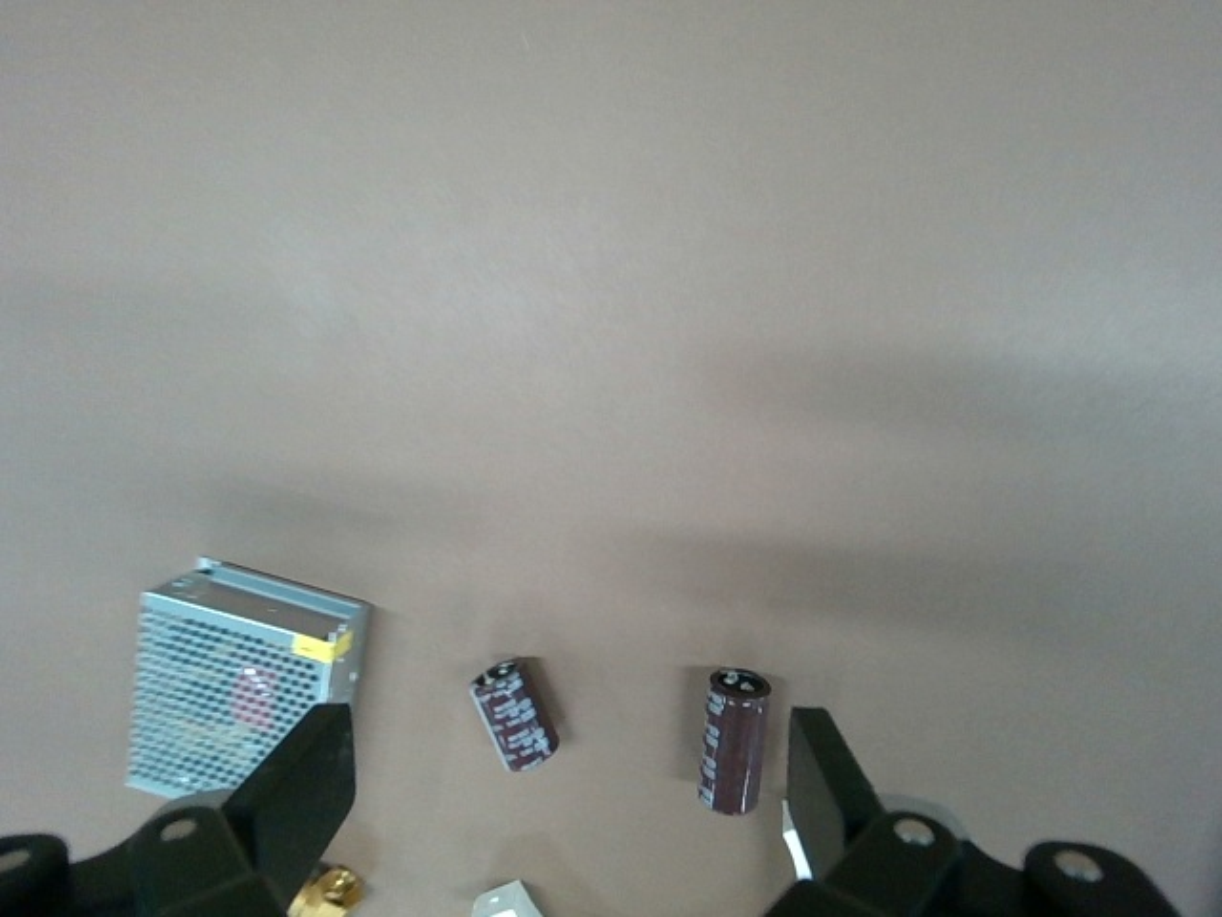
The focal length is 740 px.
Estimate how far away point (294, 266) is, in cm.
36.0
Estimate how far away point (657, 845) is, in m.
0.388
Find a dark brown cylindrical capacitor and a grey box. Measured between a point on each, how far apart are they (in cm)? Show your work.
Dark brown cylindrical capacitor: pixel (736, 711), depth ~ 34.3 cm
Grey box: pixel (243, 648), depth ~ 36.0 cm
Offset across the image ~ 23.9 cm
Depth offset = 36.0 - 34.3 = 1.7 cm
Distance = sqrt(offset across the image**2 + depth offset**2) = sqrt(23.9**2 + 1.7**2) = 24.0 cm
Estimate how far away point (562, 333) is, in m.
0.348
